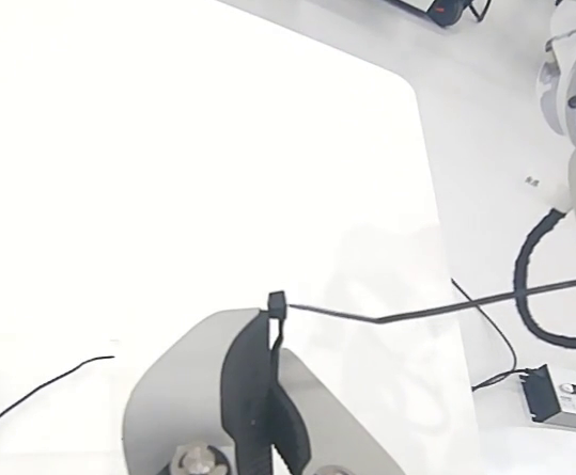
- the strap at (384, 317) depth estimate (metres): 0.397
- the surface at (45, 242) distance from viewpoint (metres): 0.331
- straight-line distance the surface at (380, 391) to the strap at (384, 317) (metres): 0.066
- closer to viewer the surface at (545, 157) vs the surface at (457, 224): surface at (457, 224)
